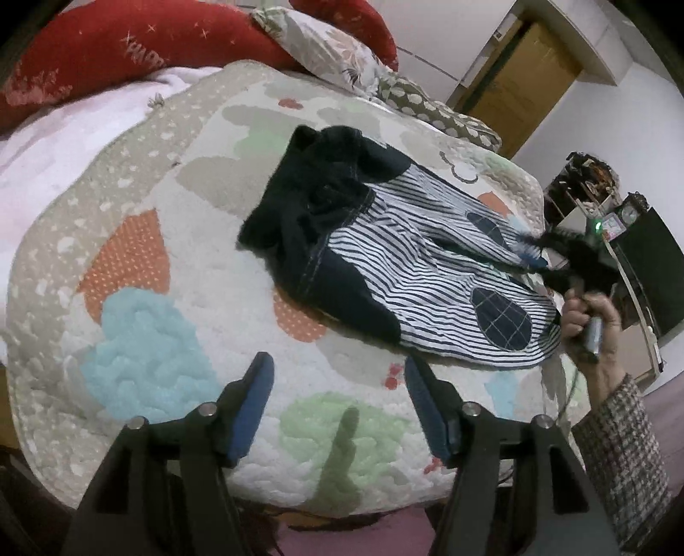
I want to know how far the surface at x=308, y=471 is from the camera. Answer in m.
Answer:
0.132
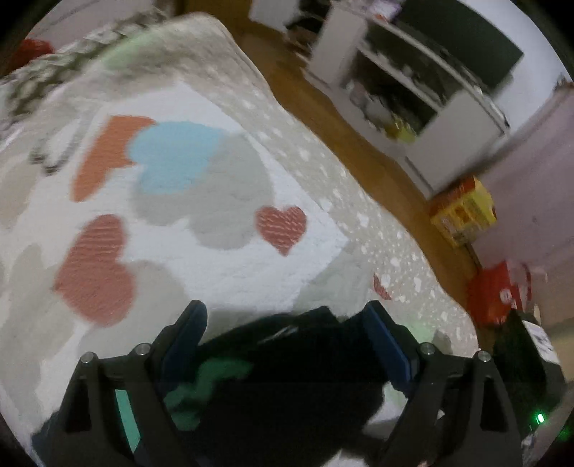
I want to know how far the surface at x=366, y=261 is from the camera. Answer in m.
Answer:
0.197
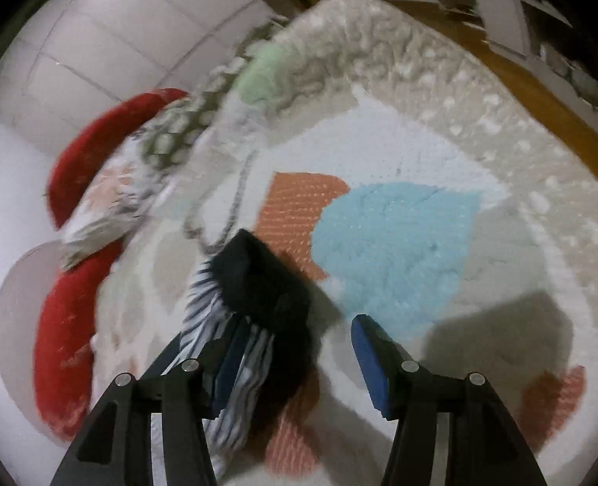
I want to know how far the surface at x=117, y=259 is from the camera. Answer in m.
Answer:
0.527
